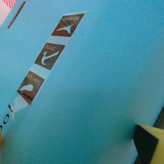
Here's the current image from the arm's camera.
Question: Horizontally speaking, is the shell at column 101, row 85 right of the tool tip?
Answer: yes

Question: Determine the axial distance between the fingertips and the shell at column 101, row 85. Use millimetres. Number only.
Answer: 10

